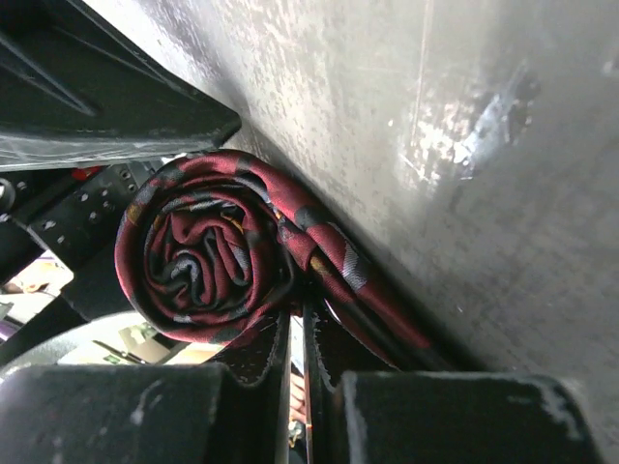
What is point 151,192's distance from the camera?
11.7 centimetres

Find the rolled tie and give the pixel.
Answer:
(208, 256)

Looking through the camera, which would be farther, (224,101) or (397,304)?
(224,101)

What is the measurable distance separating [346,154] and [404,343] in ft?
0.153

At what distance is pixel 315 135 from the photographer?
0.267ft

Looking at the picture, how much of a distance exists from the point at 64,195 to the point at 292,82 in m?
0.135

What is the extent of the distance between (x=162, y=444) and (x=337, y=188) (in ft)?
0.222

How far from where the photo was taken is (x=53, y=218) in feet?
0.528

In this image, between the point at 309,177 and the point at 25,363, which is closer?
the point at 309,177

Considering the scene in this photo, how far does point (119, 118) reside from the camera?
0.097 meters

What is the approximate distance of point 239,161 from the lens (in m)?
0.108

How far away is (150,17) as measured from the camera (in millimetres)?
127

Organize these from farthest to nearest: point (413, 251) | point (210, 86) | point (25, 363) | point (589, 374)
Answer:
1. point (25, 363)
2. point (210, 86)
3. point (413, 251)
4. point (589, 374)

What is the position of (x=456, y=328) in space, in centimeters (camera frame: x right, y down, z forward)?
(3.2, 2.0, 8.3)

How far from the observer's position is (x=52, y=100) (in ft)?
0.316

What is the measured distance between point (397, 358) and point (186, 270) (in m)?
0.071

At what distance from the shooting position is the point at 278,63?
75 millimetres

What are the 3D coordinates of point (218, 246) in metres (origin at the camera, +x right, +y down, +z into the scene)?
(-0.029, 0.003, 0.119)
